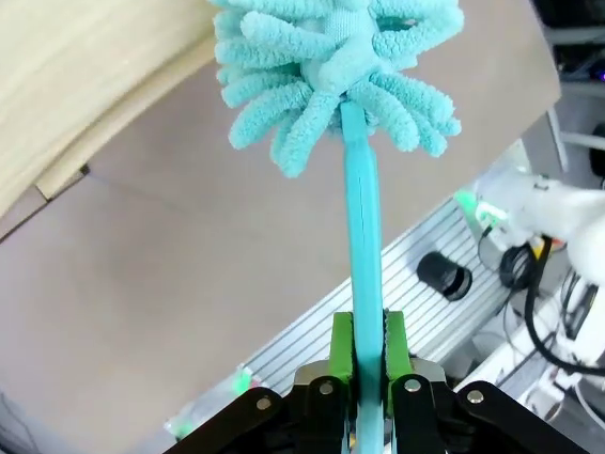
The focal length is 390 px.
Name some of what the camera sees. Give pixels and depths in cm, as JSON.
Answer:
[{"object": "shelf board", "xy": [71, 68], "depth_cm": 27.9}, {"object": "duster handle", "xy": [361, 239], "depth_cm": 11.9}]

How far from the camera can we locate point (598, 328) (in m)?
1.02

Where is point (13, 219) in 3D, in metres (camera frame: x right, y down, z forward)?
(-0.399, -0.012, 0.430)

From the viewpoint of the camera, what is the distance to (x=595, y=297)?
36.95 inches

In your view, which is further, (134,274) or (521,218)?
(521,218)

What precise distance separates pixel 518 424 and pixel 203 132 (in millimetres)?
479

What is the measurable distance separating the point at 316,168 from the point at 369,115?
1.402ft

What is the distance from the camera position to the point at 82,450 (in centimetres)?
56.4

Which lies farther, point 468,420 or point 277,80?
point 277,80

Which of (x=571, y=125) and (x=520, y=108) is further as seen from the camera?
(x=571, y=125)

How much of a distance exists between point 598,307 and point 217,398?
1162mm

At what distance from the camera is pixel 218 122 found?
1.600 ft

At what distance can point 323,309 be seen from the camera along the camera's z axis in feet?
2.60

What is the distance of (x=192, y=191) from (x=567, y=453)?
497 mm

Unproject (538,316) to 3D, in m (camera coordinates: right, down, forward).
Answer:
(0.628, 0.238, 0.883)

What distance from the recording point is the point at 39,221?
445 mm

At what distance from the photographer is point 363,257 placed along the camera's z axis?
12.0 centimetres

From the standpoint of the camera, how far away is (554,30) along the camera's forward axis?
1364 mm
